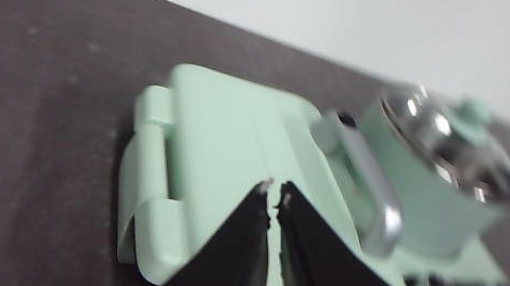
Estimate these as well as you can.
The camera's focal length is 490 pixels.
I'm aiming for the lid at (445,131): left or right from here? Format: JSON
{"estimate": "right"}
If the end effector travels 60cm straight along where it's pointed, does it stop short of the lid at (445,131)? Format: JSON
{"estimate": false}
